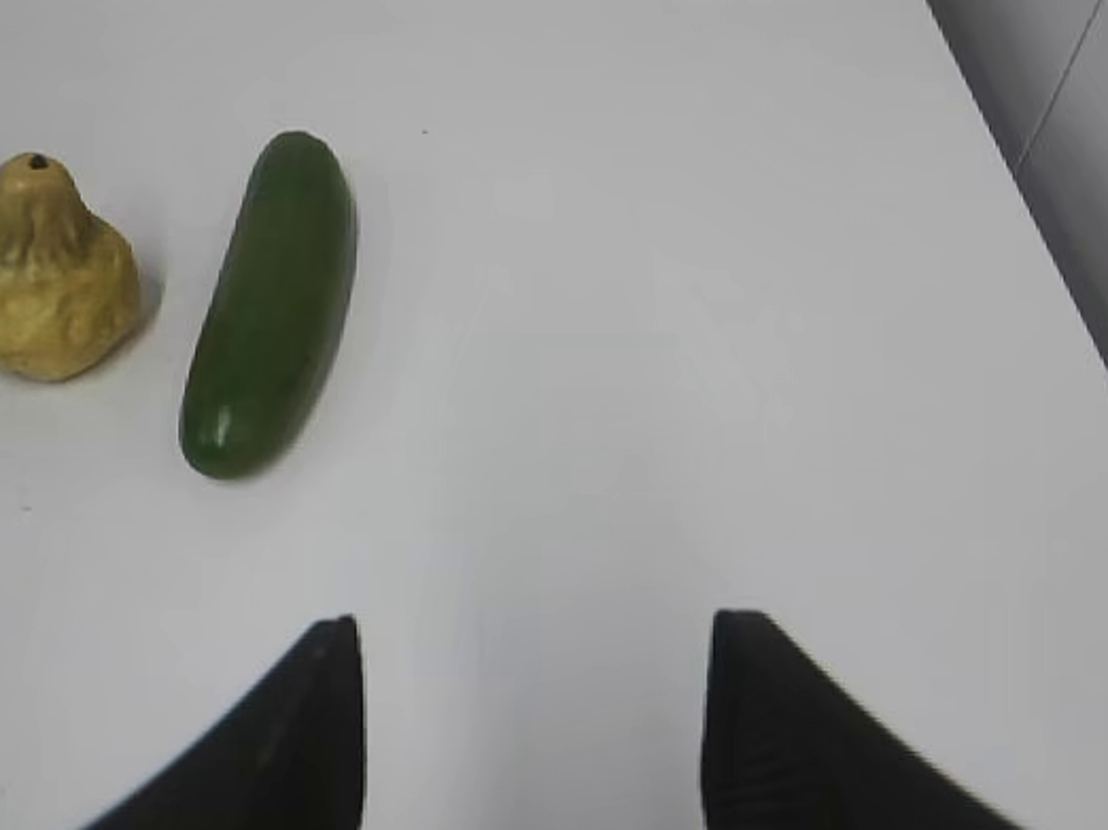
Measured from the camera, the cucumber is 413 millimetres away.
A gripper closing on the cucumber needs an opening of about 51 millimetres.
